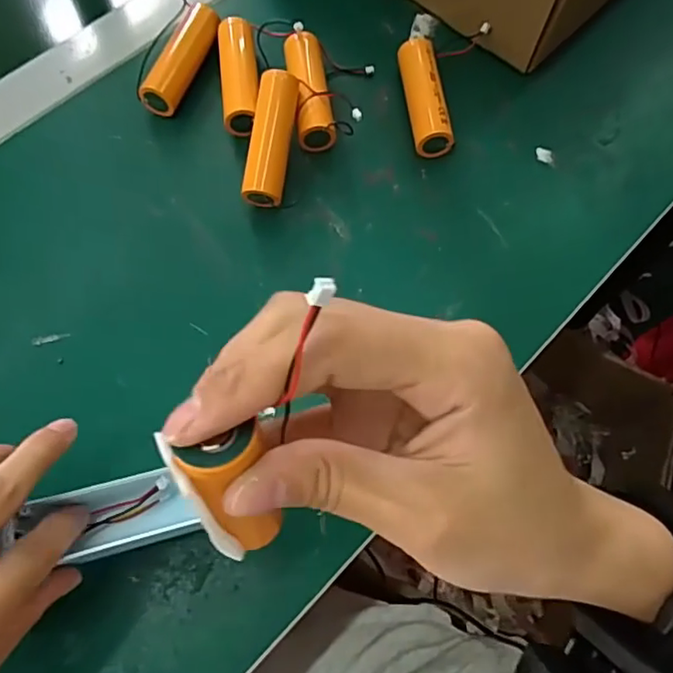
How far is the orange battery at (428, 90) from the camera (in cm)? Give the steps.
Opposite edges: (413, 38), (437, 157)
True size ≈ 7.2 cm
Size in pixels = √((437 - 413)² + (157 - 38)²) = 121 px
Focal length ≈ 580 px
Depth = focal length · true size / size in pixels = 580 · 7.2 / 121 = 34.5 cm
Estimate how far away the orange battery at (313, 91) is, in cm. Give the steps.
Opposite edges: (299, 31), (319, 152)
True size ≈ 7.2 cm
Size in pixels = √((319 - 299)² + (152 - 31)²) = 123 px
Depth = focal length · true size / size in pixels = 580 · 7.2 / 123 = 34.0 cm
